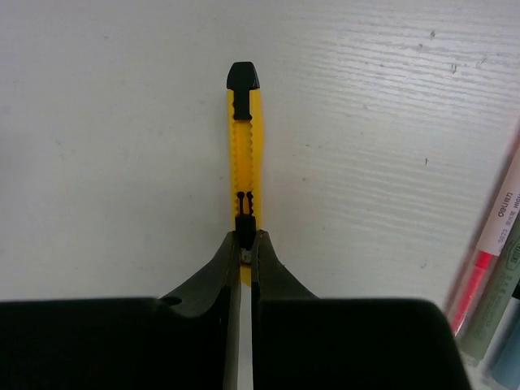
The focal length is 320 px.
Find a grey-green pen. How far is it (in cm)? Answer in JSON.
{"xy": [474, 343], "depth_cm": 16.2}
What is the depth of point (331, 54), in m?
0.154
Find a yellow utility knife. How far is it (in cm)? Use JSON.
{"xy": [244, 97], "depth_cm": 12.9}
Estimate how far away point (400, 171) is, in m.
0.158
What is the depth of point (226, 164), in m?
0.171
